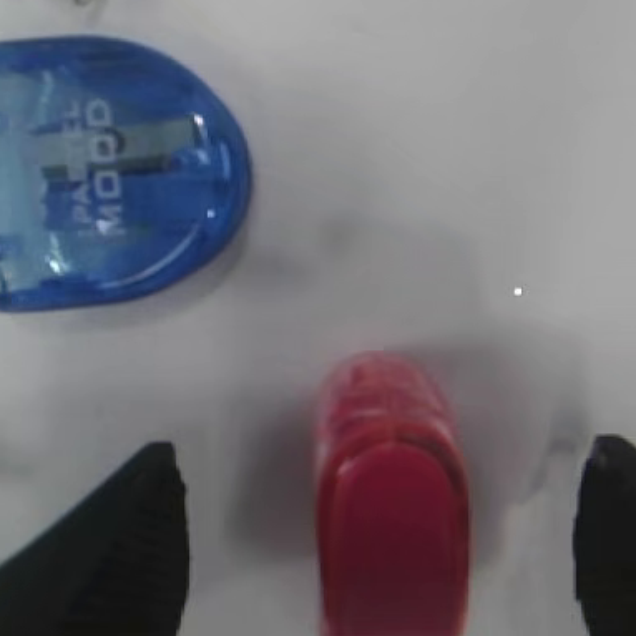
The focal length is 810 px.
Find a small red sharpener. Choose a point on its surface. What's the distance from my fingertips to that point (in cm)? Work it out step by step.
Where the fingertips would meet: pixel (379, 463), depth ≈ 12.1 cm
Small red sharpener: pixel (387, 525), depth ≈ 9.9 cm
Forward = object depth − fingertip depth = 9.9 − 12.1 = -2.2 cm
Right of the fingertips ≈ 0.1 cm
Down from the fingertips ≈ 0.3 cm
Distance = √(forward² + right² + down²) = √((-2.2)² + 0.1² + 0.3²) = 2.2 cm
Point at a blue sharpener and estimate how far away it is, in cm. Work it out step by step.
Position in the image: (93, 175)
Opposite edges: (79, 36), (114, 301)
Size in pixels = √((114 − 79)² + (301 − 36)²) = 267 px
Actual size ≈ 3.6 cm
Distance from the camera = focal length × actual size ÷ size in pixels = 810 × 3.6 ÷ 267 = 10.9 cm
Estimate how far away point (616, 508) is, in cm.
10.2
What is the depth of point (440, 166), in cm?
13.1
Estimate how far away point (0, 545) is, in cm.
13.0
